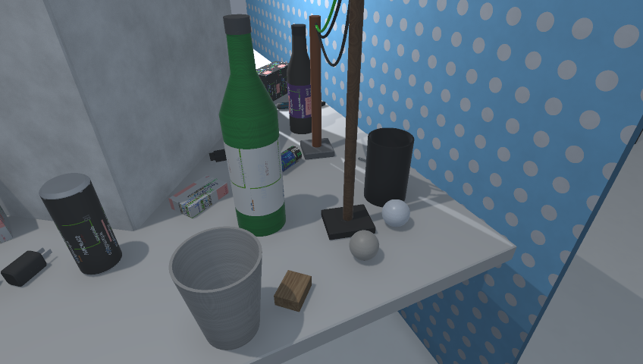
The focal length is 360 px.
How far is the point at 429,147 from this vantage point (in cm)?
86.9

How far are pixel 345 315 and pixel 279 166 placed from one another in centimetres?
21.6

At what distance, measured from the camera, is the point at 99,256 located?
468mm

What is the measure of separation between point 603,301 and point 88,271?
5.067ft

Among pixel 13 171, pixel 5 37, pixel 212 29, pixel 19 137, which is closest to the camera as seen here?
pixel 5 37

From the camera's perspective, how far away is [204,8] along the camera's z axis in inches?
27.36

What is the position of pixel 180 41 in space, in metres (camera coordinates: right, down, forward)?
(-0.246, -0.245, 0.625)

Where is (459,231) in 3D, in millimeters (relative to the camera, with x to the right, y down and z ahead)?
(212, 76, 551)

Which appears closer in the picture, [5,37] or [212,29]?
[5,37]

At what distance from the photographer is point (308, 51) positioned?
1364 mm

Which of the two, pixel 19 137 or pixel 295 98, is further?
pixel 295 98

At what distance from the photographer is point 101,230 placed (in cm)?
45.9

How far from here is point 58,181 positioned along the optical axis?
430 millimetres

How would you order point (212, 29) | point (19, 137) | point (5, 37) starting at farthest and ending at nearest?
point (212, 29), point (19, 137), point (5, 37)

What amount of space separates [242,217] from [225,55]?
0.44 m

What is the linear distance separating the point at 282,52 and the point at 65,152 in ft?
4.18

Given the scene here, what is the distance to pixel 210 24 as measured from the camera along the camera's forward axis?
0.72 m

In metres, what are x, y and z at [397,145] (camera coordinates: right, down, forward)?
(0.129, -0.061, 0.609)

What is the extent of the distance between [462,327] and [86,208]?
88.4 centimetres

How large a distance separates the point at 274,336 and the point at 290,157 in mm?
362

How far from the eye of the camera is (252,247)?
0.39 meters

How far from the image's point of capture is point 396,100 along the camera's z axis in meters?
0.94

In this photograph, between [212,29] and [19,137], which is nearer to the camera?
[19,137]
